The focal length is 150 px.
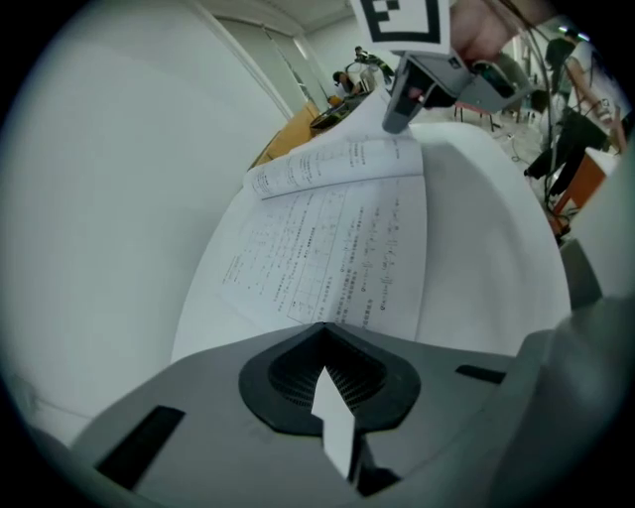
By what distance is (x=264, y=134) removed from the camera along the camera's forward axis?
0.787 meters

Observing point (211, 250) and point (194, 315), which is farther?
point (211, 250)

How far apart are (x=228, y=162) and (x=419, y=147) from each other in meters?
0.756

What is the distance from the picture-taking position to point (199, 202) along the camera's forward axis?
46.1 centimetres

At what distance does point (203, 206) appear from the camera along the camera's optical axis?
1.559 ft

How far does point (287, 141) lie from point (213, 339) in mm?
1148

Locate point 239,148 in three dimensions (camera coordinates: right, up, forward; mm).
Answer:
(-413, 535, 625)

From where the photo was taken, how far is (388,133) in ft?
0.533

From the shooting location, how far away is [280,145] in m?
0.818

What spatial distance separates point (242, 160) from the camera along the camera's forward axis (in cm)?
64.5

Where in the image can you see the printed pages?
(337, 248)

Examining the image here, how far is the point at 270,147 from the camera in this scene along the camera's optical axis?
74.6cm

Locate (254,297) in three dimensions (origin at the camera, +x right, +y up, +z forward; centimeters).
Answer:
(-8.6, -6.0, 18.4)

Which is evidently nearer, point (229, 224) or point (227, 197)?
point (229, 224)

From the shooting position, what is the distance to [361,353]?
0.223ft

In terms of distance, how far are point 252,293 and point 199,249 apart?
43.3cm

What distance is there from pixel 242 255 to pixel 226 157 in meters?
0.628
